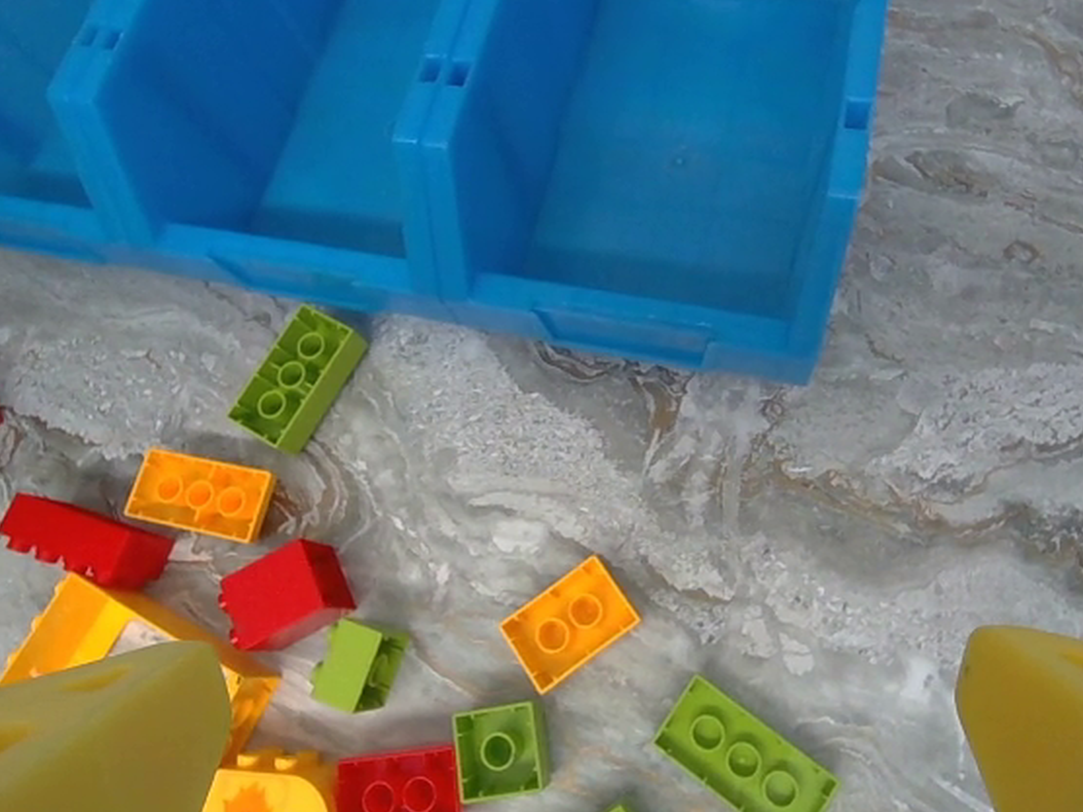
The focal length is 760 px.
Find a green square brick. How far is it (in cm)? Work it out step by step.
Pixel: (499, 742)
Edges: (458, 758), (545, 745)
Span in pixels = sqrt((545 - 458)^2 + (758 - 745)^2) = 88 px
Physical span: about 3.4 cm
Distance from the camera = focal length * physical span / span in pixels = 760 * 3.4 / 88 = 29.4 cm
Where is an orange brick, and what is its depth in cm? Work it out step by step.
Pixel: (583, 612)
Edges: (520, 660), (617, 588)
Span in pixels = sqrt((617 - 520)^2 + (660 - 588)^2) = 121 px
Physical span: about 4.7 cm
Distance from the camera = focal length * physical span / span in pixels = 760 * 4.7 / 121 = 29.5 cm
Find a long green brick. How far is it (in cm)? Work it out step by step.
Pixel: (768, 781)
Edges: (721, 797), (772, 730)
Span in pixels = sqrt((772 - 721)^2 + (797 - 730)^2) = 84 px
Physical span: about 3.1 cm
Distance from the camera = focal length * physical span / span in pixels = 760 * 3.1 / 84 = 28.0 cm
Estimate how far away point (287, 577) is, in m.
0.309
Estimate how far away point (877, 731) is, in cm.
29.0
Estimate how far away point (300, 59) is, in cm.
41.7
